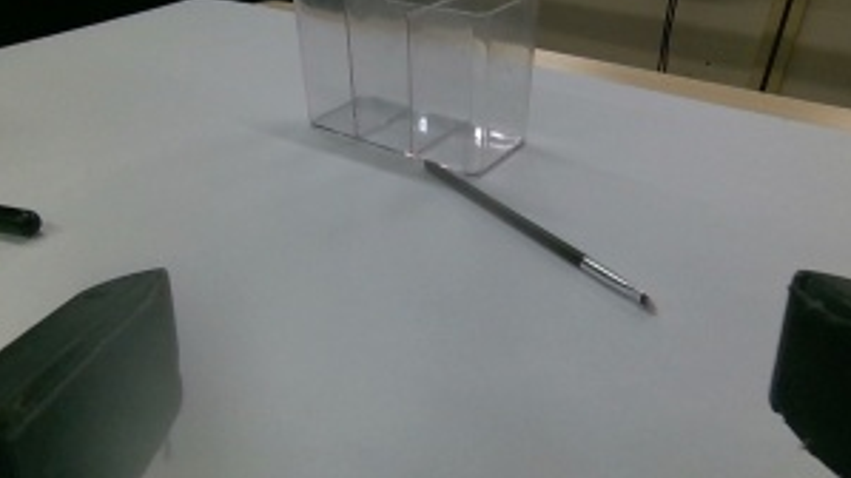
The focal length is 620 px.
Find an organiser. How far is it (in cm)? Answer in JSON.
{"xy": [416, 12], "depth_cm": 29.6}
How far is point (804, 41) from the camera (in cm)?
125.2
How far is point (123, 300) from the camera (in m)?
0.080
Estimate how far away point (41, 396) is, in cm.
6.1
